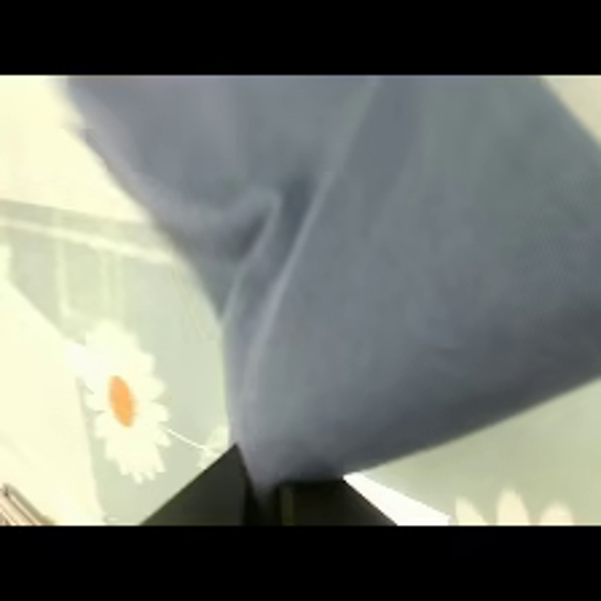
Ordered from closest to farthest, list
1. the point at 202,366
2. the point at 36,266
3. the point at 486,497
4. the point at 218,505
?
the point at 218,505 → the point at 486,497 → the point at 202,366 → the point at 36,266

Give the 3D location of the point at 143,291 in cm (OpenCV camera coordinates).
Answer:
(-8.5, -3.1, 44.5)

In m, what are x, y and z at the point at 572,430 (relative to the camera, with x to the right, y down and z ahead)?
(0.118, 0.037, 0.233)

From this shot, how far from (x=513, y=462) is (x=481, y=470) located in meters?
0.02

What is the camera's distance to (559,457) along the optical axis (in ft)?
0.78

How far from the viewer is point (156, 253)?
42.2cm

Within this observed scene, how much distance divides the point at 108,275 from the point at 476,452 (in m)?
0.31

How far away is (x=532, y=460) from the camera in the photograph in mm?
247

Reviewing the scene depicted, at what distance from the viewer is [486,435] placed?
0.853 ft

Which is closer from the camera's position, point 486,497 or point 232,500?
point 232,500

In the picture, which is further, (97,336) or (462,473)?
(97,336)

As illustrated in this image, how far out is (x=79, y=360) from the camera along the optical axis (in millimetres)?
545

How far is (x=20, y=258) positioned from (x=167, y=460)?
10.49 inches

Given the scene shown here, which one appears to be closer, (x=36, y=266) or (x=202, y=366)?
(x=202, y=366)

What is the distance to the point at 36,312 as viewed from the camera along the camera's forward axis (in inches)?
23.34

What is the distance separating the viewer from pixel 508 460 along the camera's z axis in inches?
10.02

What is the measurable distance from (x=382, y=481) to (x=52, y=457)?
16.95 inches

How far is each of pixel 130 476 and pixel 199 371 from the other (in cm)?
15.9

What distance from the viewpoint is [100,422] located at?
0.54 meters

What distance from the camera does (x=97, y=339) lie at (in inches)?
20.15

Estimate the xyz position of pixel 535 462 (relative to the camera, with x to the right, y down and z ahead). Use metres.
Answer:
(0.109, 0.051, 0.246)

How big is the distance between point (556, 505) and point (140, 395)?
315 millimetres

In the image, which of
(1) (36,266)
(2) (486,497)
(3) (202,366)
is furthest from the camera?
(1) (36,266)
